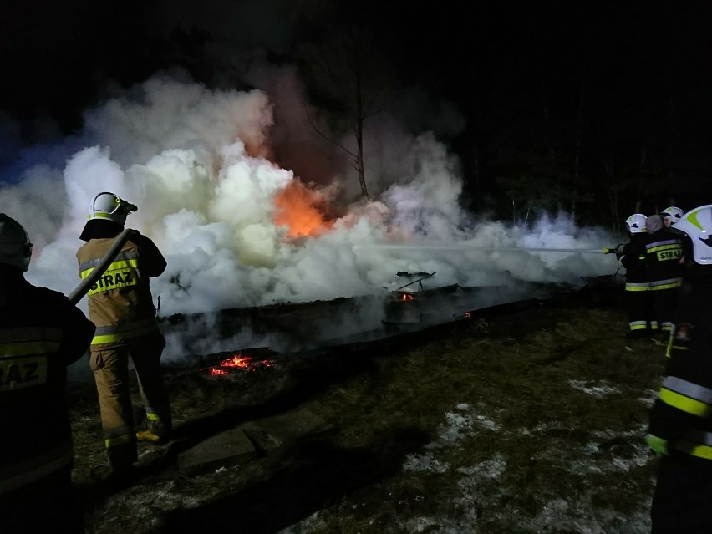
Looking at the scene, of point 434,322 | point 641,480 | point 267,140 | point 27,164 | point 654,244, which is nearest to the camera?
point 641,480

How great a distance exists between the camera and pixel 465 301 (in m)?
10.9

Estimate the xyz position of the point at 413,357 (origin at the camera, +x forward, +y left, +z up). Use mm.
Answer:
(5680, -733, -1156)

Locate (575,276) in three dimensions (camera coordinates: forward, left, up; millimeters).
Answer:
(14078, -6964, -292)

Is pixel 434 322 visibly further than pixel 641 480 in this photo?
Yes

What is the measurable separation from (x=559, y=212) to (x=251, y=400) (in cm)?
1939

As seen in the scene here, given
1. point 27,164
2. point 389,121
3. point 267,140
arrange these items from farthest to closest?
point 389,121 → point 267,140 → point 27,164

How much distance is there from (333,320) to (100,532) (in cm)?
640

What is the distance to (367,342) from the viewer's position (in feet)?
21.4

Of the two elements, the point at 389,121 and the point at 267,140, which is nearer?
the point at 267,140

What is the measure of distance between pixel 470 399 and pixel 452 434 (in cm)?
76

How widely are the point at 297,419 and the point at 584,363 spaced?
3566 millimetres

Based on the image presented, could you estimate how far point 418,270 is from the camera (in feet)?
40.3

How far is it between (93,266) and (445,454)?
3081mm

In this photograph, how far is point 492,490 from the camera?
9.74 ft

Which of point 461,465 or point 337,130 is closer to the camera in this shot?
point 461,465

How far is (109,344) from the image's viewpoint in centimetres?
336

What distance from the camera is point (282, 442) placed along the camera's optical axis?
12.2 ft

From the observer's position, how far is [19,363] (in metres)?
1.76

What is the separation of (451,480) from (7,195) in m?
12.0

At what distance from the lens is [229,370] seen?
5.43m

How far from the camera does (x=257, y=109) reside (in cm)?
1483

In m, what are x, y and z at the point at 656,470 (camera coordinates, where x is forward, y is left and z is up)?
(3.12, -2.11, -1.43)
